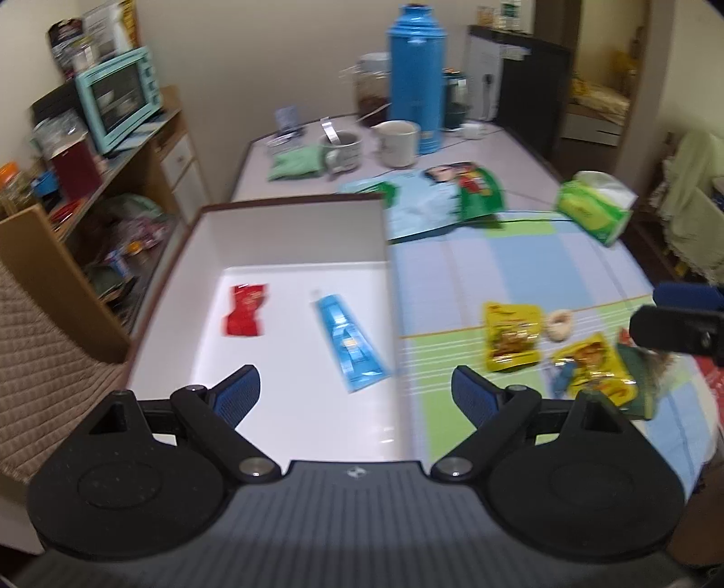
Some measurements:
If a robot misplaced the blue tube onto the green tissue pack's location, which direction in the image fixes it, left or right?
left
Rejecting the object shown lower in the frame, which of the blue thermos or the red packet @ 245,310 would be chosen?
the blue thermos
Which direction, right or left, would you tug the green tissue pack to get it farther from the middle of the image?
right
